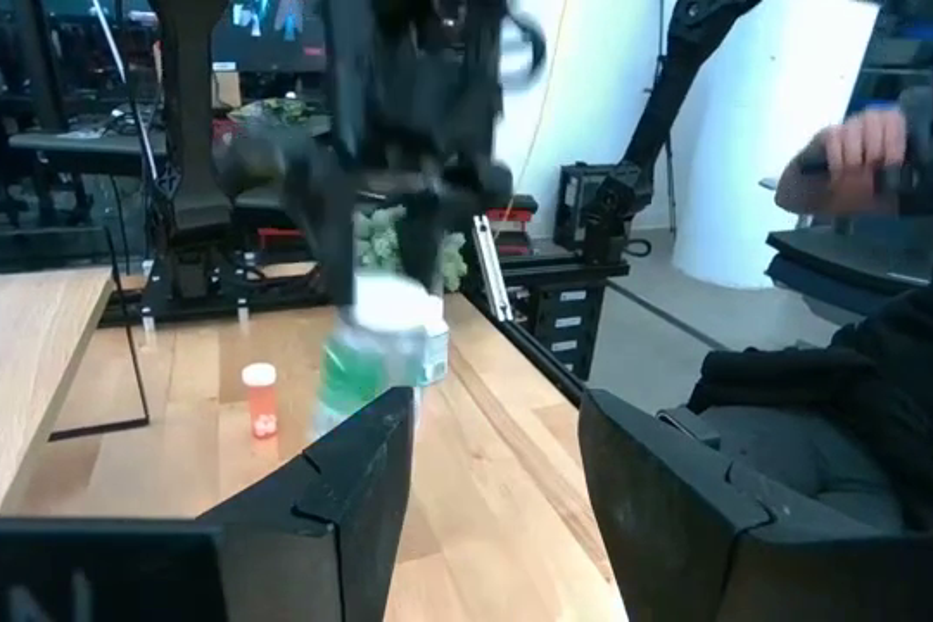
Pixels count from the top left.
Input: Which sideways move, left or right, lines the gripper up with the small orange bottle?
Output: left
Input: As seen in the frame, on which horizontal side of the white cap at (393, 296) are the fingertips?
Output: right
Input: Will the fingertips stop short of the white cap at (393, 296) if the gripper is pushed forward 9.5 centimeters?
Output: yep
